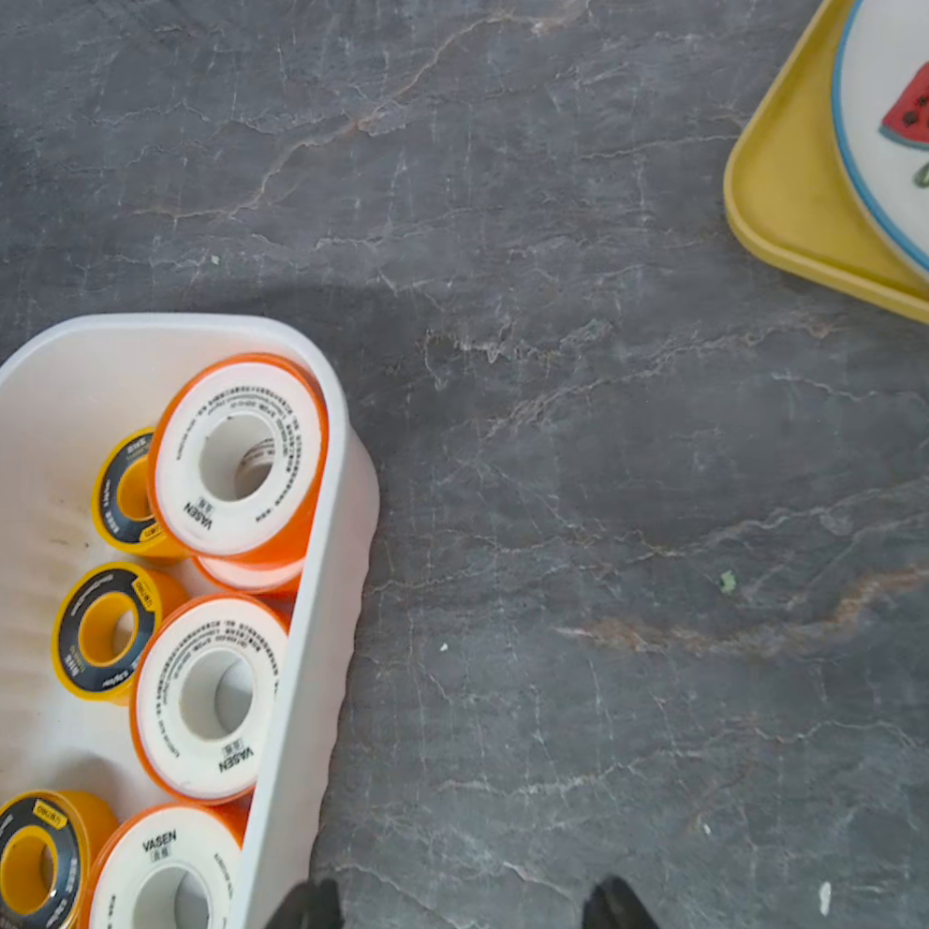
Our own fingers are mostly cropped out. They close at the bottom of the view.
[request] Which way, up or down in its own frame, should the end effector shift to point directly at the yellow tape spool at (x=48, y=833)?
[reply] Down.
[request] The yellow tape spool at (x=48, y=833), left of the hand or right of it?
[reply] Left.
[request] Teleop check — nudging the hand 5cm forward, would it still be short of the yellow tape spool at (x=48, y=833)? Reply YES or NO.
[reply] YES.
